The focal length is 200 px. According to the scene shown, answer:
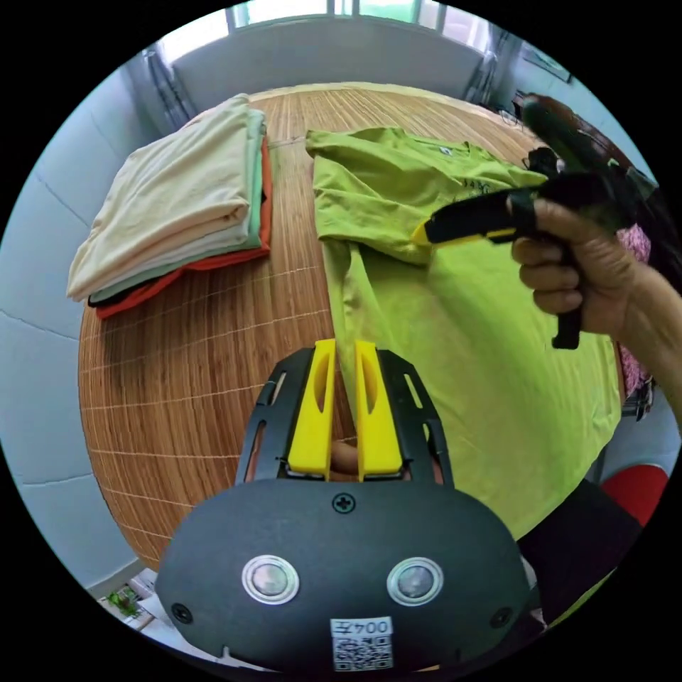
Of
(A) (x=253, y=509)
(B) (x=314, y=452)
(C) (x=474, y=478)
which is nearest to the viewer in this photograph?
(A) (x=253, y=509)

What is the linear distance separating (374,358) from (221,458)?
0.19 meters

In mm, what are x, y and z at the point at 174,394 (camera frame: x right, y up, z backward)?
(-191, -55, -173)

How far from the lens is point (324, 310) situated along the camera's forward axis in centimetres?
19.2

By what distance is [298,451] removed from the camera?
6.4cm

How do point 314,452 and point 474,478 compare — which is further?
point 474,478

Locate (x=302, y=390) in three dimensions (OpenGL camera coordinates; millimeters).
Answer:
(-18, -20, -87)

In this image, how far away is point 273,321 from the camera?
189mm

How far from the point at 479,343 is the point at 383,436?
179 millimetres

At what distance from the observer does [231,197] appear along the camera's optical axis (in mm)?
159

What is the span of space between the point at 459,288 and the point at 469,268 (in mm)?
37

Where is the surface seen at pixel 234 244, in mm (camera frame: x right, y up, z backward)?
(-116, 106, -176)

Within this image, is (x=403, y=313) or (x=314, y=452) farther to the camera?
(x=403, y=313)

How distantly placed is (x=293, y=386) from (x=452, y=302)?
187 millimetres

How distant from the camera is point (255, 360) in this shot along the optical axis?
182mm

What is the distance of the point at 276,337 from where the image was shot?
18.6 cm

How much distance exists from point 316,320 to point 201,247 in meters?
0.15

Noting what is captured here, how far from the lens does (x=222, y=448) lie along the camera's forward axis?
0.538ft

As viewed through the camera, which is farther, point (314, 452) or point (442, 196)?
point (442, 196)

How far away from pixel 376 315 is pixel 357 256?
62mm

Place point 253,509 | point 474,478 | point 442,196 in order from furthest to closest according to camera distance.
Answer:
point 442,196, point 474,478, point 253,509

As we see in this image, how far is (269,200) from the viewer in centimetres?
20.9

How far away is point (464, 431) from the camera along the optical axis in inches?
6.70
